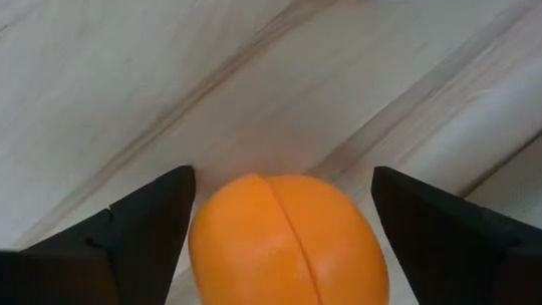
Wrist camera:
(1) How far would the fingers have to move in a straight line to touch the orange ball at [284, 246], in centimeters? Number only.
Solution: 3.4
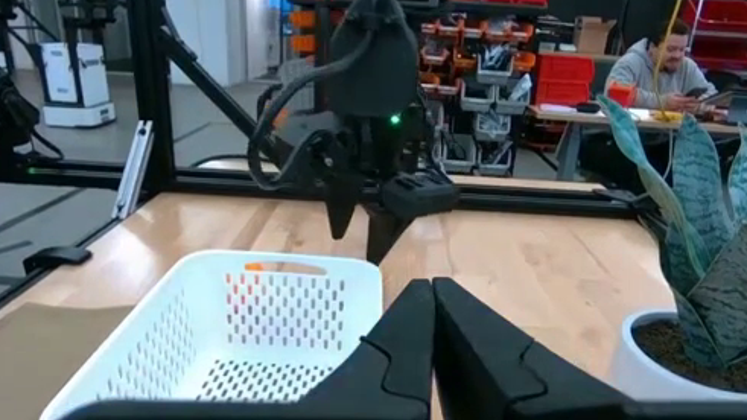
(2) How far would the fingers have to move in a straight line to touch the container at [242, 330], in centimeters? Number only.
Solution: 30.1
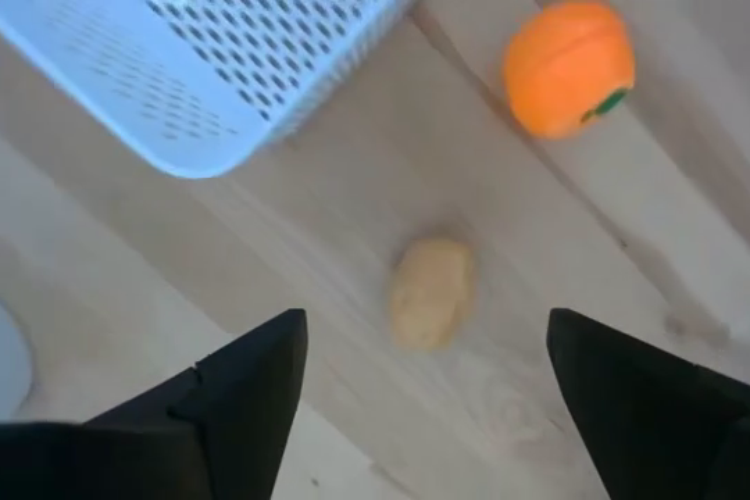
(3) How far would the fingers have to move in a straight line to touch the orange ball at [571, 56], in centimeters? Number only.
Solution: 13.1
